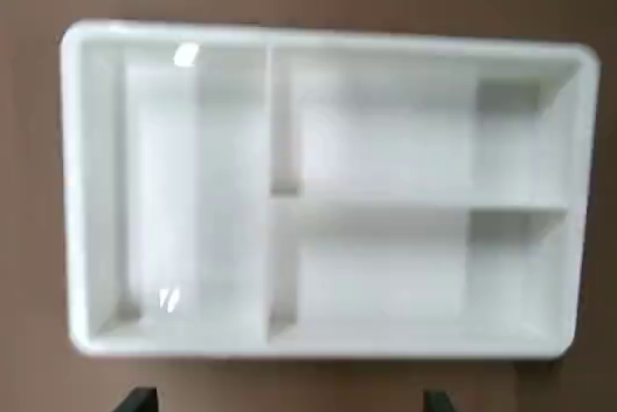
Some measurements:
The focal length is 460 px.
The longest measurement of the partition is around 24 centimeters.
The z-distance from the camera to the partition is 24 centimeters.
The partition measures 15 centimeters across.
